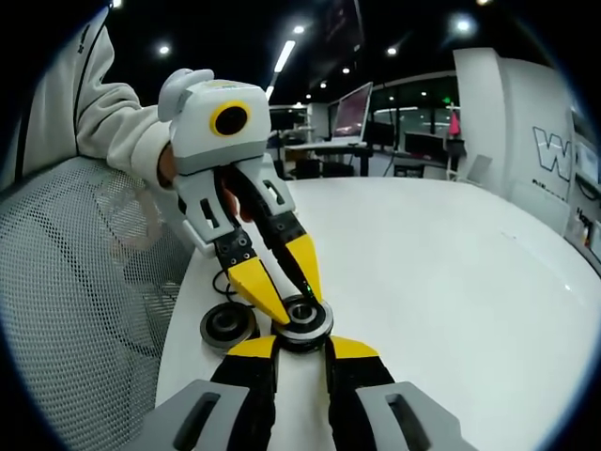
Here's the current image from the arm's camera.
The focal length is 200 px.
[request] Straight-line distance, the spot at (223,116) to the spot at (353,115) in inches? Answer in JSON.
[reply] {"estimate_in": 27.8}
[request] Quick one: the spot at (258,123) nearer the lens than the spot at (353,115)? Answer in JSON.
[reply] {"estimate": true}
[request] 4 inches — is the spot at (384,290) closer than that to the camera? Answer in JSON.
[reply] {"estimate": false}
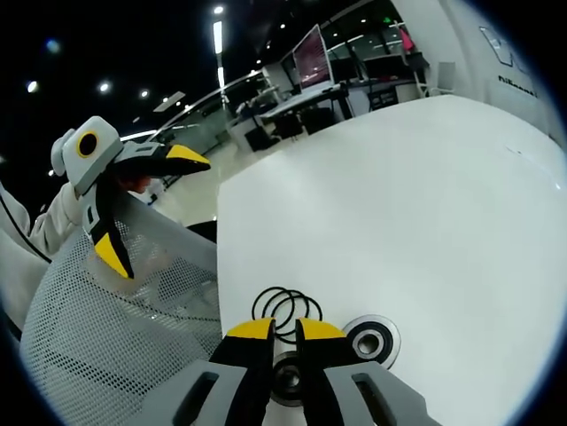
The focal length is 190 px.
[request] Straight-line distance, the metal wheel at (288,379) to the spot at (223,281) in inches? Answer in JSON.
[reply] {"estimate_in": 5.7}
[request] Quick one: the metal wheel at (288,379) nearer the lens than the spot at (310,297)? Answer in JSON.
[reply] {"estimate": true}
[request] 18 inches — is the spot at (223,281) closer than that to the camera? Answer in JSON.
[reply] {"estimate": true}
